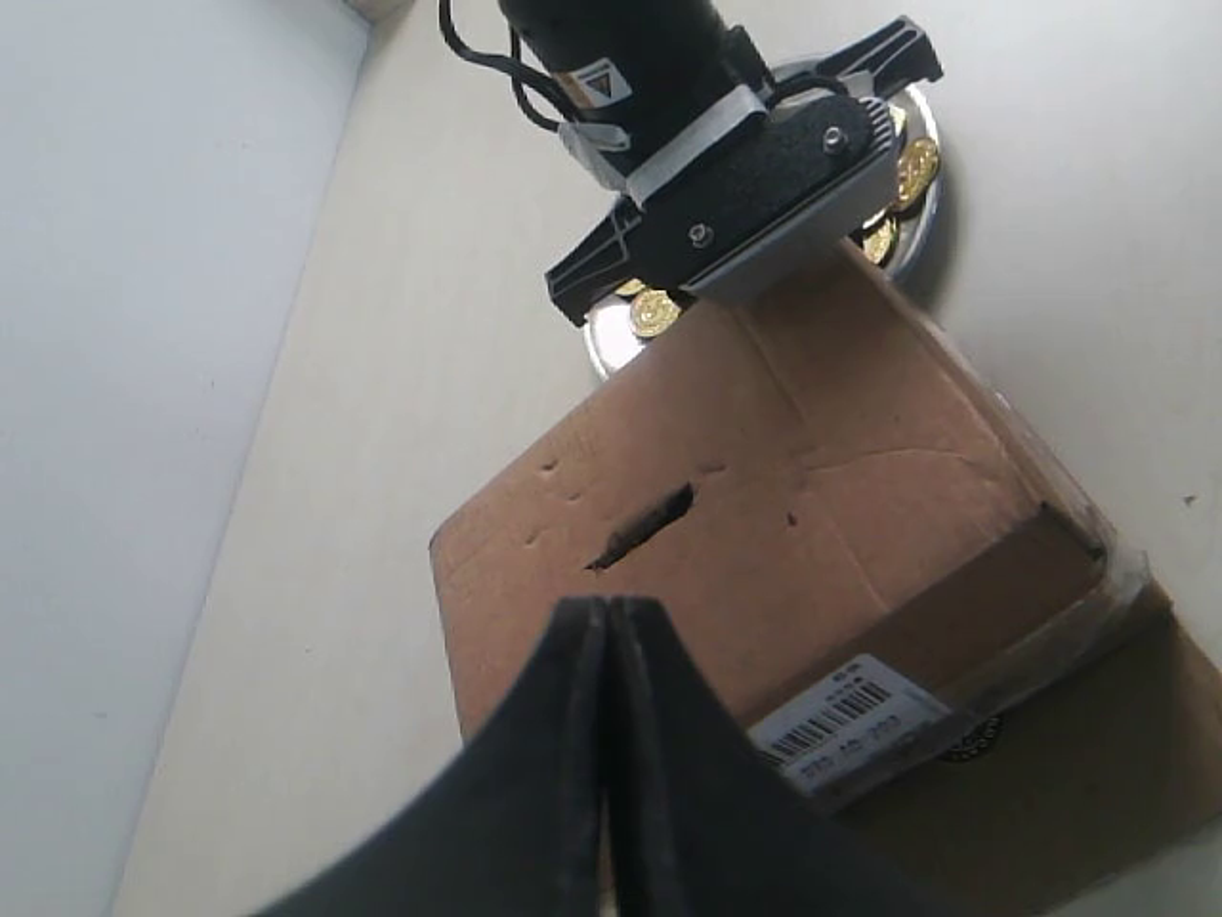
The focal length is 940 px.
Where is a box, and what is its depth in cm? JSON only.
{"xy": [795, 472], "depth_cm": 26.8}
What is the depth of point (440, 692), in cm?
48.3
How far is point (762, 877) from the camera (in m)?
0.06
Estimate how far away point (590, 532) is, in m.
0.31
